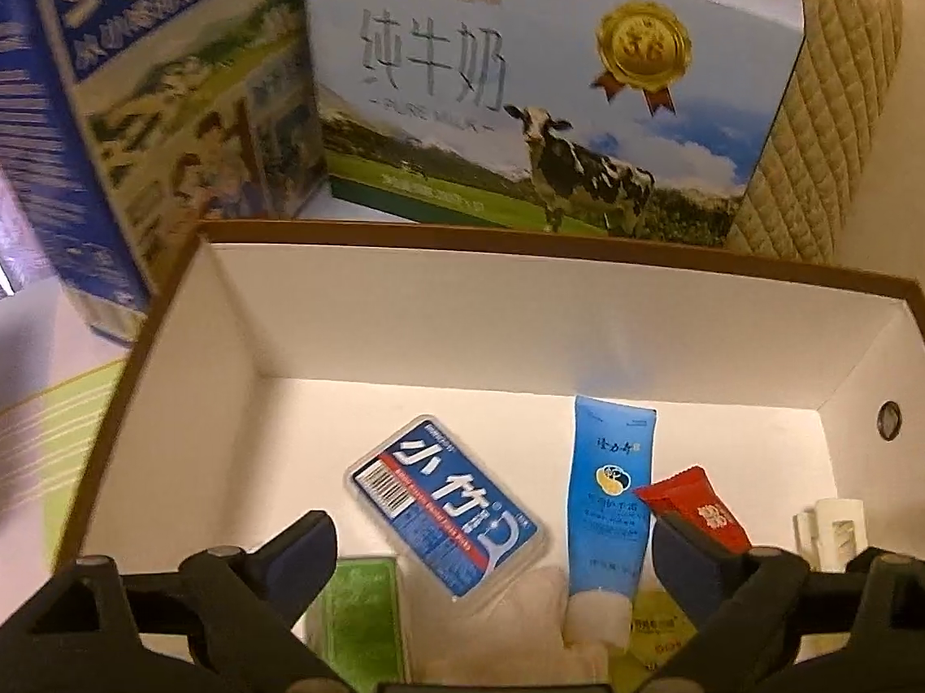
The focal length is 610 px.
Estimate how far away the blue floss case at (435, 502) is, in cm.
27.5
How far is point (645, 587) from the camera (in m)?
0.271
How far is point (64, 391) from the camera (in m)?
0.314
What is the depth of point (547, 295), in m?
0.266
